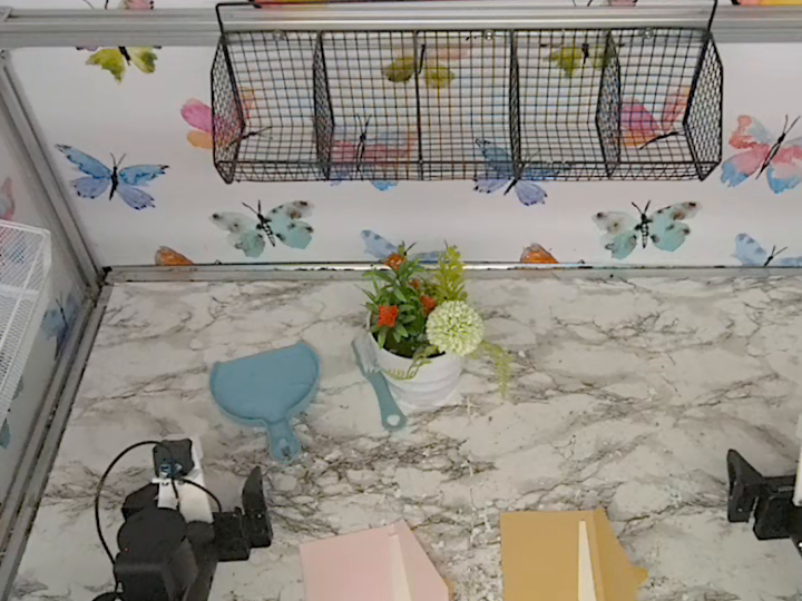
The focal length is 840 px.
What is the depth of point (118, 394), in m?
1.10
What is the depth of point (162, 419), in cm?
107.9
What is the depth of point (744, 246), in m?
1.25
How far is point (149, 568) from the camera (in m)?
0.68
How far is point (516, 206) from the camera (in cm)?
119.8
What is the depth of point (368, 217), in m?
1.21
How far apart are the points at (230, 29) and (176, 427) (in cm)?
48.4
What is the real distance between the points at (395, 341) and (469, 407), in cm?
16.3
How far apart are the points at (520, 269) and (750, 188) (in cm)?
34.6
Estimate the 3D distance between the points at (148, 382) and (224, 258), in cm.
24.2
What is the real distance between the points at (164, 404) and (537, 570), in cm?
52.4
